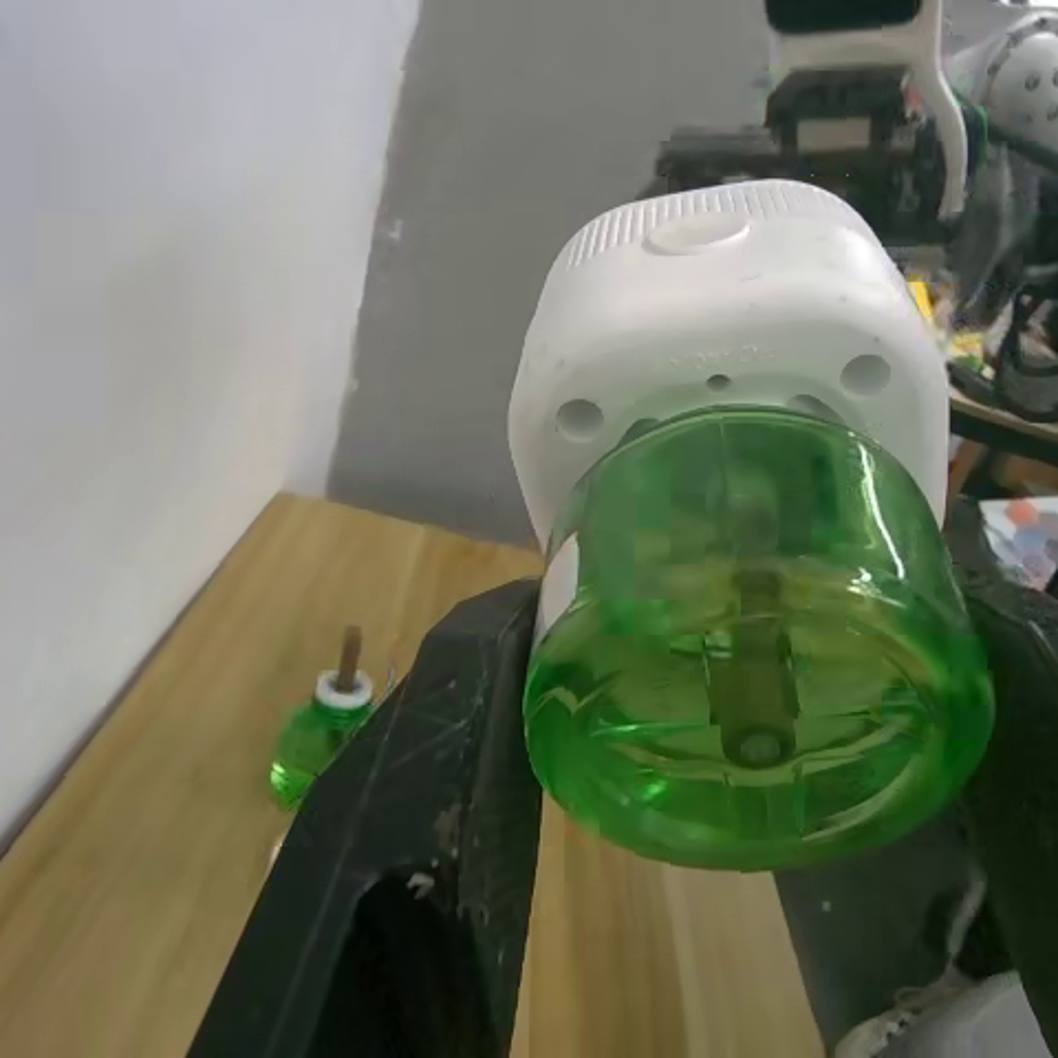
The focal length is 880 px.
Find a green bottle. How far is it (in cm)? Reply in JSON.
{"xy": [761, 693], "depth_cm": 7.5}
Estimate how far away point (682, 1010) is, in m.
0.32
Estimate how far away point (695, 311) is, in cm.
9.1
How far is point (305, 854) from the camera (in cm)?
6.0
